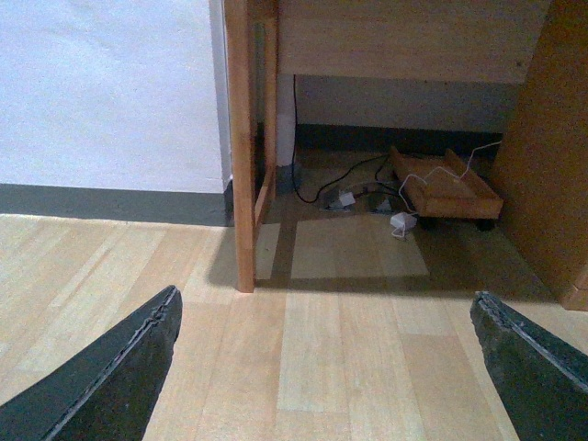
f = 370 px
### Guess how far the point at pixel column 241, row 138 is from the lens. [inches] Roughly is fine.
26 inches

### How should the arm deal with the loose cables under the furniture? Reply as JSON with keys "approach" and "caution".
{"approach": "move in slowly from the open front and grip a cable gently", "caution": "don't yank, the cables may be plugged in or snagged"}

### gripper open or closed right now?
The gripper is open, with its two fingers spread wide apart.

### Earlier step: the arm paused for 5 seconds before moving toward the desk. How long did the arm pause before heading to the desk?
5 seconds

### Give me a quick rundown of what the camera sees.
The view looks across a pale wood-plank floor toward a wooden desk or table against a white wall with a dark baseboard. In the shadow underneath are some cables, a few small plug-like items and a low wooden piece. Two black gripper fingers show at the bottom corners.

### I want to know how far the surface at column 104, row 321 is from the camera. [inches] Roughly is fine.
30 inches

